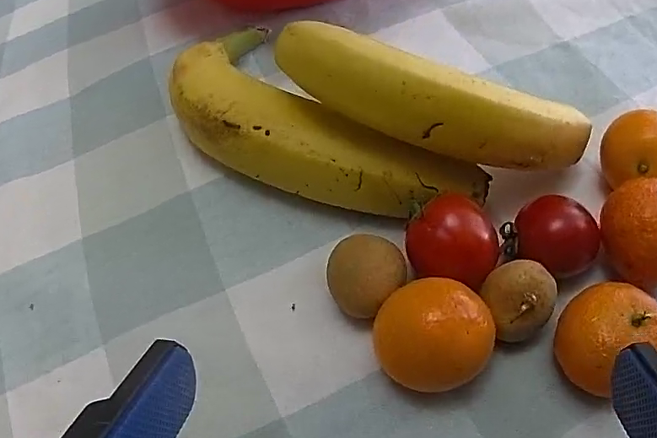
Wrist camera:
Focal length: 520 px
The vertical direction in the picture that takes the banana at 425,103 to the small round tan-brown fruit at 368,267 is down.
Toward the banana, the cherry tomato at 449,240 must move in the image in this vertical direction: up.
